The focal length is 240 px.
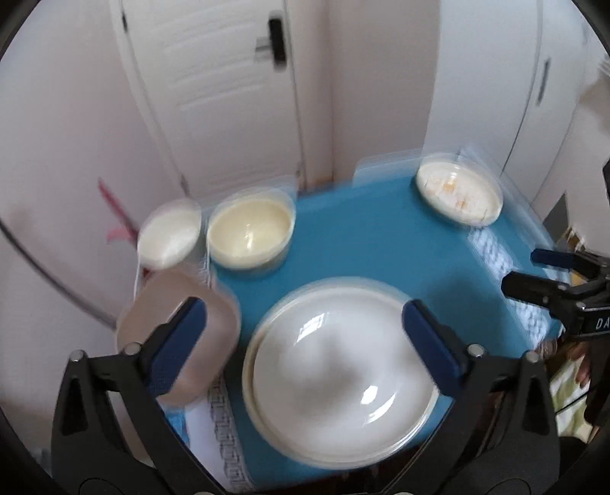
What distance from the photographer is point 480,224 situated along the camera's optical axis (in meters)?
0.274

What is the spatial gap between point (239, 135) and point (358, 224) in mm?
954

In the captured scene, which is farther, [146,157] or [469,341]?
[146,157]

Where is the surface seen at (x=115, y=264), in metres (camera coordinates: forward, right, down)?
(0.551, -0.617, 0.056)

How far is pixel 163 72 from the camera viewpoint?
62.6cm

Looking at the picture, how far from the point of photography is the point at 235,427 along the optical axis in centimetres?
17.1

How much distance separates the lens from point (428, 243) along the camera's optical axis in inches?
11.11

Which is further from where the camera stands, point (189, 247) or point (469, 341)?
point (189, 247)

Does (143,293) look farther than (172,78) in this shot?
No

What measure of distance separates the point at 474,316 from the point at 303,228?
0.248 m

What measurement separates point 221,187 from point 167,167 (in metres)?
0.333

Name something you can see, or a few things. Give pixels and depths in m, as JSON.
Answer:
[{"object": "white panelled door", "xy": [229, 94], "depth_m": 0.823}]

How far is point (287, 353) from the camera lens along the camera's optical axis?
0.639 ft

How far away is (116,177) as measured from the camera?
22.91 inches

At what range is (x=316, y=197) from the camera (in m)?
0.339

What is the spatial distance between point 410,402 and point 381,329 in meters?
0.079

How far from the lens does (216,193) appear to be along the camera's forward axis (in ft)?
4.053

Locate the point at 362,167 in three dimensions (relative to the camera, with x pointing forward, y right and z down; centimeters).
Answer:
(35.2, 8.8, -12.9)
